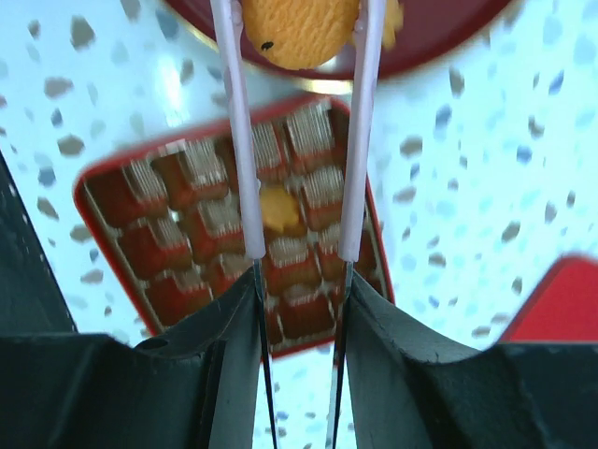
Judging by depth only, is the box at (280, 208) nearer to the viewer than pixel (46, 321)? (yes/no)
Answer:
yes
Quick sanity check: pixel (490, 144) more than 20 centimeters out from the camera? (yes/no)
Answer:
yes
What's the range from the camera to pixel (367, 319)?
Answer:
about 9.2 centimeters
What is the distance between the box at (280, 208) and pixel (46, 321), measured point to point?
Answer:
about 23.6 centimeters
Measure the straight-line distance from pixel (488, 44) to pixel (367, 319).
Answer:
about 26.5 centimeters
How far apart are pixel (234, 349) and pixel (495, 17) in real space, point to point?
Answer:
about 26.5 centimeters
More than 12 centimeters between the camera and pixel (234, 349)? (yes/no)
Answer:
no
